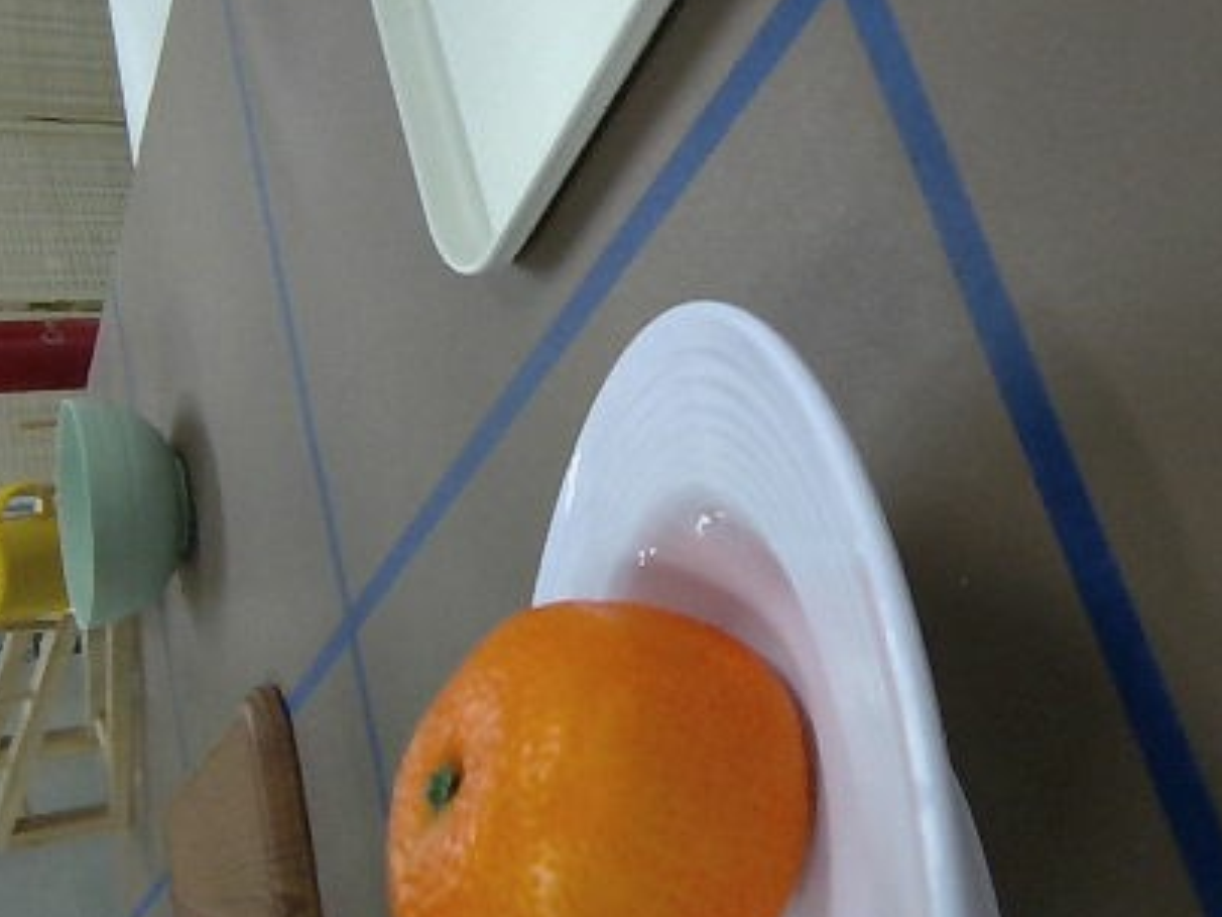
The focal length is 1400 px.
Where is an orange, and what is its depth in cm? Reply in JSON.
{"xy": [603, 791], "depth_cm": 18.9}
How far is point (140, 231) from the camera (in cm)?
91.0
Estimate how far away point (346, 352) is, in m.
0.552
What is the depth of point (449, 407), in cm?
46.2
